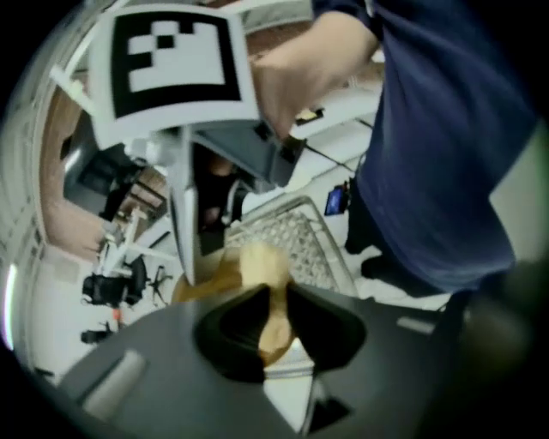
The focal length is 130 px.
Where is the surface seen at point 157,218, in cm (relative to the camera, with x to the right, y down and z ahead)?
(-117.4, -1.3, 101.9)

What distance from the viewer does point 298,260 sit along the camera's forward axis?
0.43 meters

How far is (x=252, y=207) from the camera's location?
130.5 centimetres

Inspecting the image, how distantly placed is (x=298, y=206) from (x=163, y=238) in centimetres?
250.0

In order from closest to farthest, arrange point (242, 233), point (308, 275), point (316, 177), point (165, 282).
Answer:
point (308, 275), point (242, 233), point (316, 177), point (165, 282)

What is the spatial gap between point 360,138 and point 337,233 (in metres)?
1.14

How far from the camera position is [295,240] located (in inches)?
18.19

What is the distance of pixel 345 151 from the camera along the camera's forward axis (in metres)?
1.19

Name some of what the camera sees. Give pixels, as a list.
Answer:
- yellowish sponge (263, 273)

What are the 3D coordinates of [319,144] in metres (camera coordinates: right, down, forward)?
(0.483, -0.827, 1.262)

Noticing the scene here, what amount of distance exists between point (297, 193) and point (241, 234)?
795mm

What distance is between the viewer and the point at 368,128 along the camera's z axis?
1.16 metres

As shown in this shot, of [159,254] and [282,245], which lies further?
[159,254]

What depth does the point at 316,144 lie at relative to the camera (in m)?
1.27

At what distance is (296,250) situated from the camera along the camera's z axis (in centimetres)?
44.6

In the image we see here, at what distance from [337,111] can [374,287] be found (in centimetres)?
138.1

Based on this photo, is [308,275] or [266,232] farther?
[266,232]

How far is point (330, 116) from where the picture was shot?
30.65 inches
